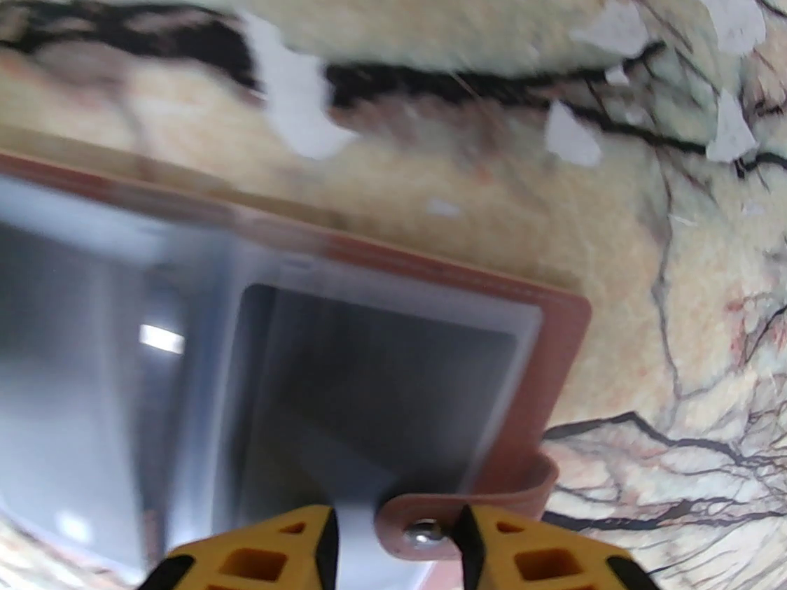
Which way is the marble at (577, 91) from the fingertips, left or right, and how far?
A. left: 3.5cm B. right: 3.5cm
B.

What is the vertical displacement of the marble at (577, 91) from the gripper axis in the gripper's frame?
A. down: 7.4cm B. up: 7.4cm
B.

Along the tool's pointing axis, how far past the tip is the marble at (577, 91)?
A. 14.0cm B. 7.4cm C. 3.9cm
C.

